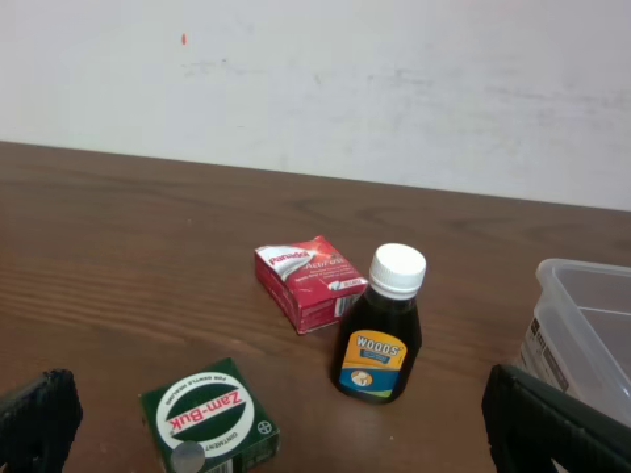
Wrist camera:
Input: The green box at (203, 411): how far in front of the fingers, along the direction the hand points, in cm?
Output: About 10.6 cm.
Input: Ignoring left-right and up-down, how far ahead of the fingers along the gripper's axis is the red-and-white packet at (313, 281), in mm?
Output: Around 222 mm forward.
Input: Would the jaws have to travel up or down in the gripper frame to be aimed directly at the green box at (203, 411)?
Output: In the gripper's frame, the vertical direction toward the green box at (203, 411) is down.
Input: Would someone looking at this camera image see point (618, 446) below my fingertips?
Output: Yes.
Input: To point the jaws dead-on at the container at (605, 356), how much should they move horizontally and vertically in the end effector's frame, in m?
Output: The in-plane displacement from the gripper axis to the container at (605, 356) amounts to 0.160 m to the right and 0.068 m down.
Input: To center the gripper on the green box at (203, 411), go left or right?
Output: Left, I think.
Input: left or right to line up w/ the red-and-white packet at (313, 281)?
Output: From what I can see, right.
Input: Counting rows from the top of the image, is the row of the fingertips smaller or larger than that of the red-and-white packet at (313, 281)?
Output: The row number is larger for the fingertips.
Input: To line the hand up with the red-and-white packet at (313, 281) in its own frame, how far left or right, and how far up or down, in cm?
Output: The gripper should go 3.4 cm to the right and 11.1 cm down.
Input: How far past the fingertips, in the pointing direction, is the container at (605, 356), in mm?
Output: The container at (605, 356) is 86 mm ahead.
